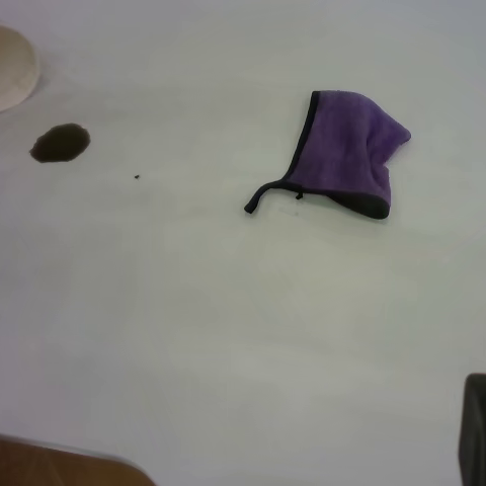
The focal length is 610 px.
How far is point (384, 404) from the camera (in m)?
0.475
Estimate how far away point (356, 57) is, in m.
0.655
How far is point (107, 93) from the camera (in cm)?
61.4
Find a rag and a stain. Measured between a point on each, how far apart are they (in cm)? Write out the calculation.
Rag: pixel (349, 152), depth ≈ 57.0 cm
Stain: pixel (60, 142), depth ≈ 58.2 cm
Difference across the image ≈ 27.1 cm
Depth difference = 58.2 - 57.0 = 1.2 cm
Distance = √(difference across the image² + depth difference²) = √(27.1² + 1.2²) = 27.1 cm
